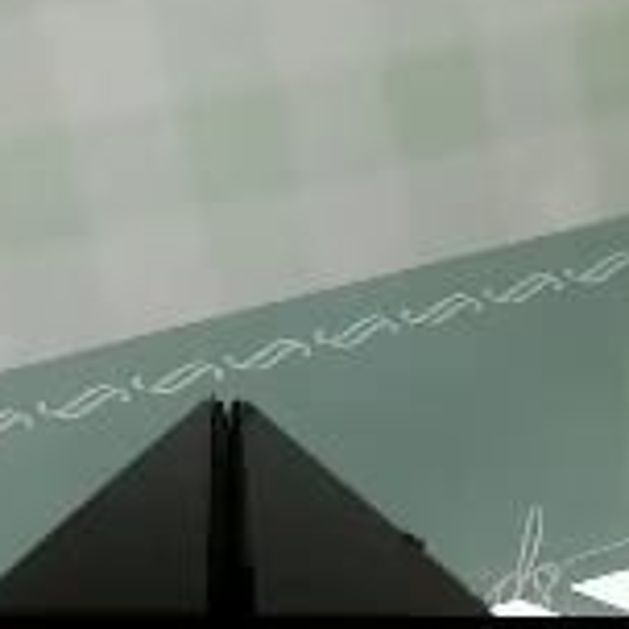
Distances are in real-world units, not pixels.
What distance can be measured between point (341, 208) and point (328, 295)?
0.03 metres

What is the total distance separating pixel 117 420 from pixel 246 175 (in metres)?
0.10

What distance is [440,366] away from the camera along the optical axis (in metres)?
0.39

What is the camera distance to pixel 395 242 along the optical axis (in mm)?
379

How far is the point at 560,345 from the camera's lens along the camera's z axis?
0.41 metres

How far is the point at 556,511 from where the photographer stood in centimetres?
41.5

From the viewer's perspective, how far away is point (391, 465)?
391 mm

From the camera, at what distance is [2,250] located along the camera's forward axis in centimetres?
33.8

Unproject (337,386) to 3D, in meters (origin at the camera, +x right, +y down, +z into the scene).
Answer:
(0.009, 0.028, 0.381)

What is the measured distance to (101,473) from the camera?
359 millimetres

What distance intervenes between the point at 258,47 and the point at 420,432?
159 millimetres

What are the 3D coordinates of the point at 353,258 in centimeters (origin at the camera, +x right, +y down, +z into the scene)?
(1.5, -2.1, 37.6)

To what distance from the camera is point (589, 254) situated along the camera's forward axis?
1.324 ft

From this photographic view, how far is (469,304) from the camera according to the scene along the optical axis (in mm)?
392

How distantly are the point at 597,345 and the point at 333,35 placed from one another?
164mm

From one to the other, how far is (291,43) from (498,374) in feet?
0.50

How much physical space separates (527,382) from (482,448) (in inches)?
1.26

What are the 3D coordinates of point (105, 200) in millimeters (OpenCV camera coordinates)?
(-74, -40, 346)
